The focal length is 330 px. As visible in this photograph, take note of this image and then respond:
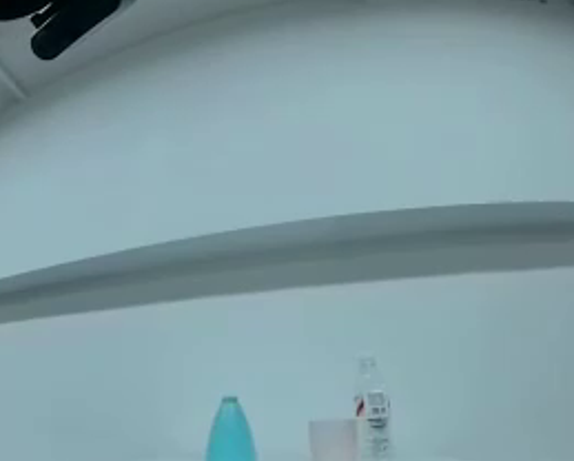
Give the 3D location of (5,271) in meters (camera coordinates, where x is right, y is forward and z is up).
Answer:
(-1.261, 1.192, -0.114)

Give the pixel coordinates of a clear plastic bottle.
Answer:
[375,424]

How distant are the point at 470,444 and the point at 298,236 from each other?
845 mm

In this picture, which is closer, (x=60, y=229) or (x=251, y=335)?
(x=251, y=335)

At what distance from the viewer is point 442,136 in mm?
1293

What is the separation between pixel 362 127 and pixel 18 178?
1753mm

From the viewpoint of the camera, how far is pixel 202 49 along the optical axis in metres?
1.870

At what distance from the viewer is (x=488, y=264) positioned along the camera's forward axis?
1.161 metres

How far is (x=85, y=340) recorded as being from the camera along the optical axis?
112.9 centimetres

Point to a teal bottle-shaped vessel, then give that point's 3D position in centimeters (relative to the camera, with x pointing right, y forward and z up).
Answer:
[233,444], at (-6.6, 42.8, -31.3)

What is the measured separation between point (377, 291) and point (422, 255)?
21.0 centimetres

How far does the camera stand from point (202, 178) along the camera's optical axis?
1.294 metres

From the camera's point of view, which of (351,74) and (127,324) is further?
(351,74)

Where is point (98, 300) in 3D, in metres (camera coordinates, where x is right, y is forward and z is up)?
(-0.773, 1.228, -0.262)

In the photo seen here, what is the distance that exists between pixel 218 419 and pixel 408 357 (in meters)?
0.736

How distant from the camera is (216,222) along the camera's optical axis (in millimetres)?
1165

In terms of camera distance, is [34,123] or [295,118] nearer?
[295,118]

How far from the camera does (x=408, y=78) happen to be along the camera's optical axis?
1501 millimetres

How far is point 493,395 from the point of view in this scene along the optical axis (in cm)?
92.2
